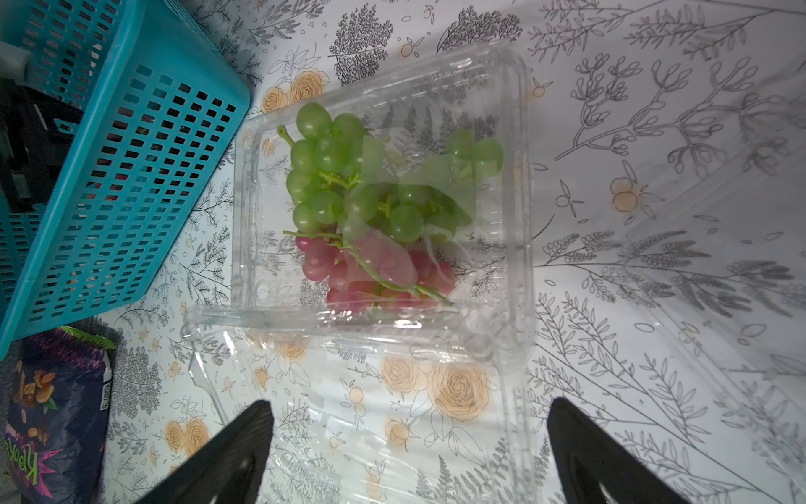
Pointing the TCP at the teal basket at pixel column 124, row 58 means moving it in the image up.
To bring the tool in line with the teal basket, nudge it left.
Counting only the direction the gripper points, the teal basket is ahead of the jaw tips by 5 inches.
